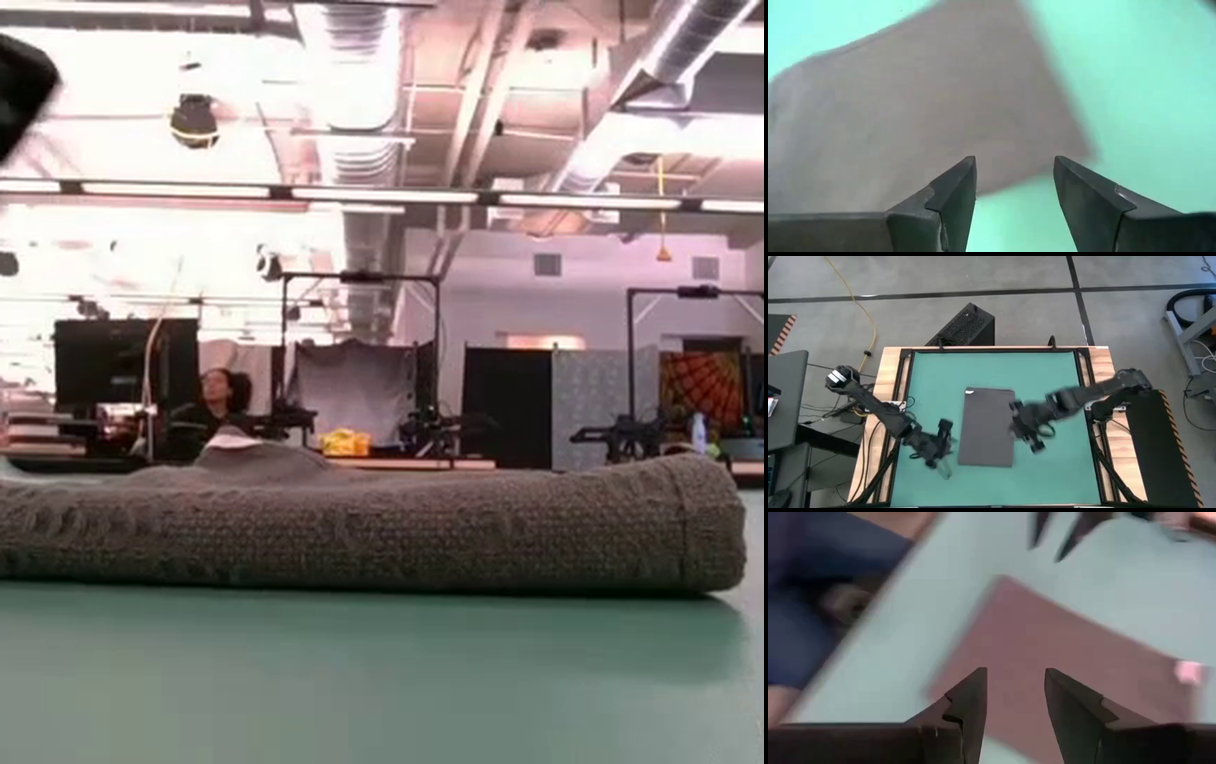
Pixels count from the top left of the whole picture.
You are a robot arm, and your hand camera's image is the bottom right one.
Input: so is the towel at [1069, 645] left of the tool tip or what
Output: No
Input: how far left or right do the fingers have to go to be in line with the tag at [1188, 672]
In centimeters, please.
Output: Right by 32.7 centimeters
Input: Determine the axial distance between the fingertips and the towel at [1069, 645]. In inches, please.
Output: About 10.3 inches
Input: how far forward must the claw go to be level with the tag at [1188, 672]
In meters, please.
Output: About 0.250 meters
